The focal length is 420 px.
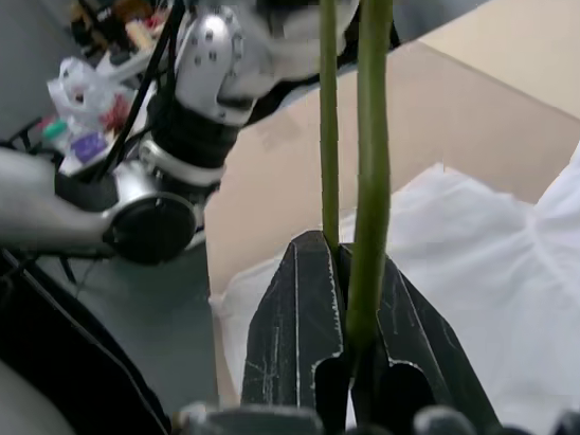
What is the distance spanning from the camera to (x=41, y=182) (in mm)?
285

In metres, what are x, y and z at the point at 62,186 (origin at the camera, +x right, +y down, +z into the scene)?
(-0.157, -0.021, 0.295)

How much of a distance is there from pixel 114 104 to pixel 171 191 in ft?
3.919

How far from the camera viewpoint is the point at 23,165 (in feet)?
0.931

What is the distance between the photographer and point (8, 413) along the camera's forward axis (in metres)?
0.235

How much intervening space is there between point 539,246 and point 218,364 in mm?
260

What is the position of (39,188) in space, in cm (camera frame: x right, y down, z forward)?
(-16.5, -1.9, 28.3)

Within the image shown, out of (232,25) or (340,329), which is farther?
(232,25)

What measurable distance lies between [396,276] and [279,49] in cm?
20.7

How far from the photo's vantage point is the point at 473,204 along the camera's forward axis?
348mm

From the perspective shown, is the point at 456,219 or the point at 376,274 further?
the point at 456,219

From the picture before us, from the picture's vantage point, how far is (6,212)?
27.1cm

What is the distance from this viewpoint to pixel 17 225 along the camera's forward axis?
0.276m

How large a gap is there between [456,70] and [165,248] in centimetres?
43.4

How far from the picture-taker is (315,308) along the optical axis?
0.066 metres

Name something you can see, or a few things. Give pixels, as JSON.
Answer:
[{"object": "wire hanger", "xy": [370, 130]}]

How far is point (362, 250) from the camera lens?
0.202ft
